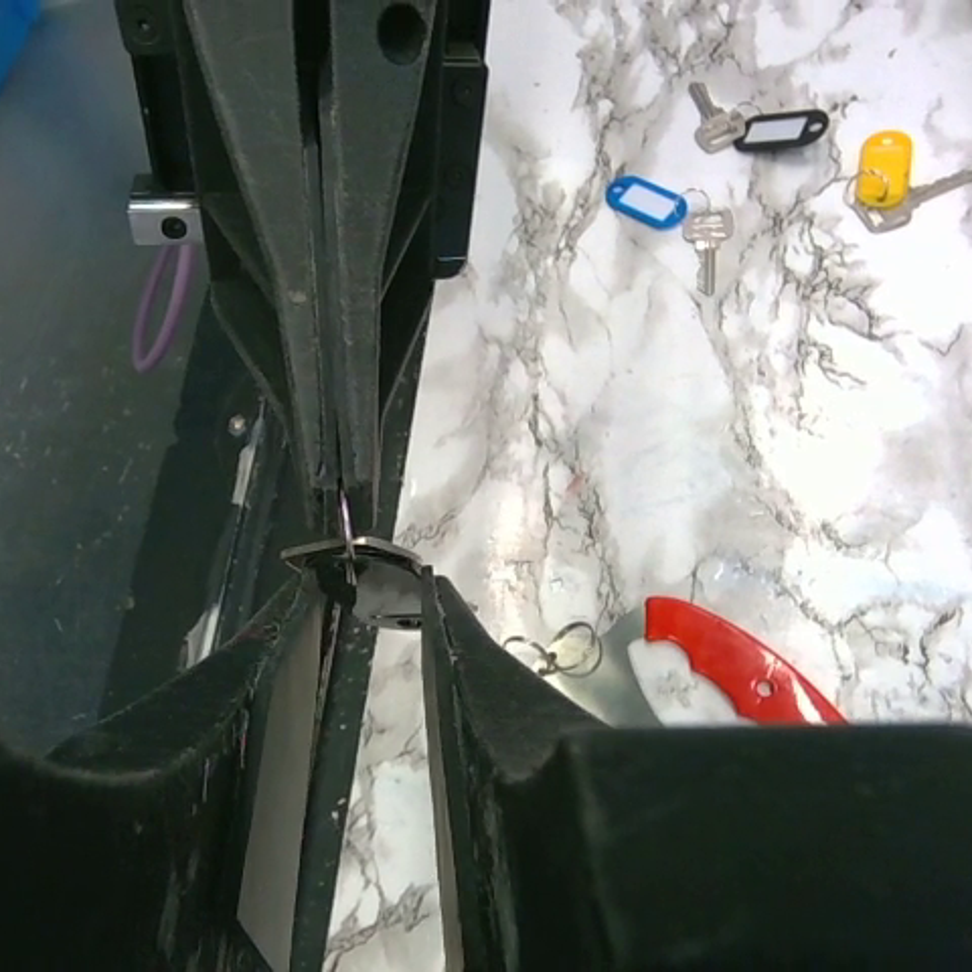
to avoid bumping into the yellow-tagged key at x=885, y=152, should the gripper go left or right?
left
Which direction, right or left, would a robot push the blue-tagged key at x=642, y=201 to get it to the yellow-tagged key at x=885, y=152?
right
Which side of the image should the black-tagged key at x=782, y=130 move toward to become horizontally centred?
left
